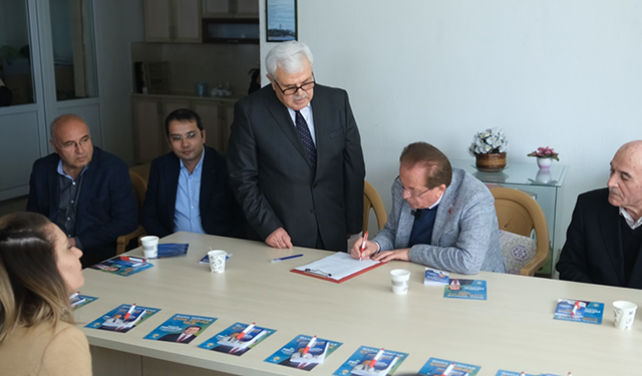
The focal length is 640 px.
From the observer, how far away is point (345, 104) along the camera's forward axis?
3057mm

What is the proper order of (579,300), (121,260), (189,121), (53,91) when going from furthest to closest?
(53,91)
(189,121)
(121,260)
(579,300)

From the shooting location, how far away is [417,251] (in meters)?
2.52

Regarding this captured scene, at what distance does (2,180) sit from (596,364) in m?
5.98

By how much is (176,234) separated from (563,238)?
2264 mm

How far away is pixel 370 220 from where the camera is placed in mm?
4301

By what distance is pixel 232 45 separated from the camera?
7.82m

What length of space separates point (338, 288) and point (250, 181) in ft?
2.68

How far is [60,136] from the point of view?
11.3ft

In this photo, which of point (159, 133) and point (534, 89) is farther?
point (159, 133)

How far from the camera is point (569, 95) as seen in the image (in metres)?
3.64

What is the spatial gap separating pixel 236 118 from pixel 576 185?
2.03 meters

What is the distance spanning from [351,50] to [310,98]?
134 cm

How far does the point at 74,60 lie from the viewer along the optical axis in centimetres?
698

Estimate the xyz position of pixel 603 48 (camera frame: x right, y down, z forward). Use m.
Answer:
(1.54, -0.76, 3.53)

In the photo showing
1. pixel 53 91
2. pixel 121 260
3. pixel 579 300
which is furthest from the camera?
pixel 53 91

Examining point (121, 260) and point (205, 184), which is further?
point (205, 184)

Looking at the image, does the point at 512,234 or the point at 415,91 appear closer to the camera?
the point at 512,234

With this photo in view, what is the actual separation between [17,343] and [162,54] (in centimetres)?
710

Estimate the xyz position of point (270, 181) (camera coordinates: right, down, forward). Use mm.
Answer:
(-233, -28, 2965)

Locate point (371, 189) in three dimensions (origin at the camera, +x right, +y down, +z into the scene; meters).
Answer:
(0.28, 0.01, 3.54)

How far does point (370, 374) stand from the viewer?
5.55ft

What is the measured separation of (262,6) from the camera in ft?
13.9
